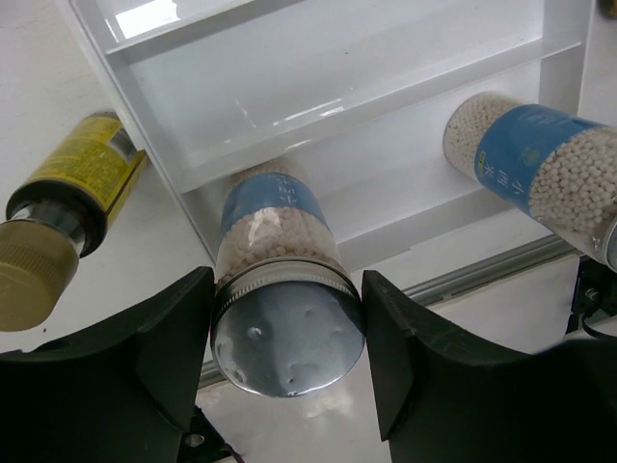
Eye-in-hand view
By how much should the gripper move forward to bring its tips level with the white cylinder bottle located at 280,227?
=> Estimated 0.8 in.
